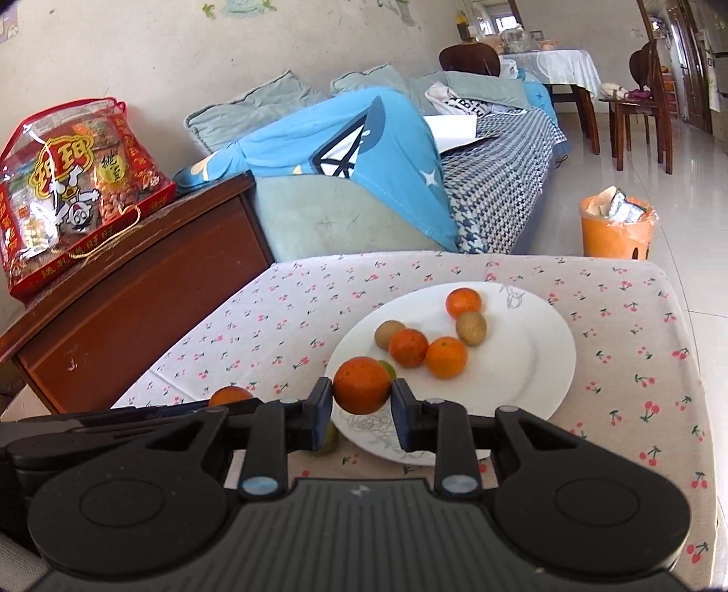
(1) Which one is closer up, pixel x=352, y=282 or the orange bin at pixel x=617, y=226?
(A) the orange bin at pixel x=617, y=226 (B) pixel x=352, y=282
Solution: (B) pixel x=352, y=282
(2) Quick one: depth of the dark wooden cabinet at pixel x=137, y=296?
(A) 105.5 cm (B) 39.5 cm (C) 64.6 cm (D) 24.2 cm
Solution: (B) 39.5 cm
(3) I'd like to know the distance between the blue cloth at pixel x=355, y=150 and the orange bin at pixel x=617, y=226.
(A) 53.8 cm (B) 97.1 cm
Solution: (A) 53.8 cm
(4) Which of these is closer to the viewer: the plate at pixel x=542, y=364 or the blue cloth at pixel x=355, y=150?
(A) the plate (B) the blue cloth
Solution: (A) the plate
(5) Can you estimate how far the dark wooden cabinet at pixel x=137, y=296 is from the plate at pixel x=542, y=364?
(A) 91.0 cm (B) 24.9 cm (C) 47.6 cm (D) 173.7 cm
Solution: (C) 47.6 cm
